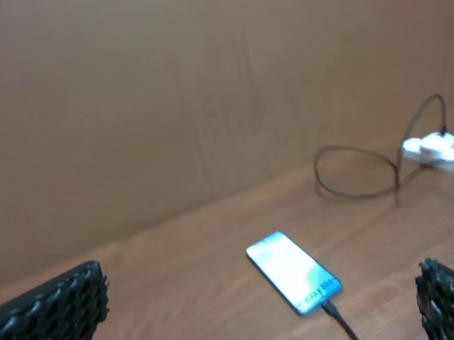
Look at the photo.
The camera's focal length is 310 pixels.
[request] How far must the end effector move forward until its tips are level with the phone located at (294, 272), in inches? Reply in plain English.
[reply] Measured along the approach axis, the fingertips are short of the phone located at (294, 272) by 10.8 inches.
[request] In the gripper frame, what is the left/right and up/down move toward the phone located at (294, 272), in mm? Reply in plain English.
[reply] To center the phone located at (294, 272) on the tool axis, the gripper moves 62 millimetres to the right and 266 millimetres down.
